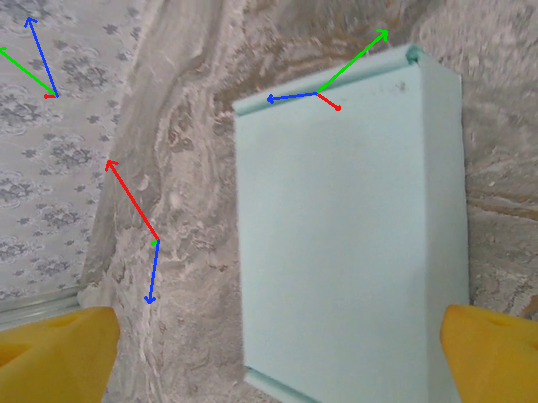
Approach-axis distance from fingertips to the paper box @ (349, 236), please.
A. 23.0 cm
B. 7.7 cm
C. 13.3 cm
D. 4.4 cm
D
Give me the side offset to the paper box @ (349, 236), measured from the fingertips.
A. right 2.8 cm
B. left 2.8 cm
A
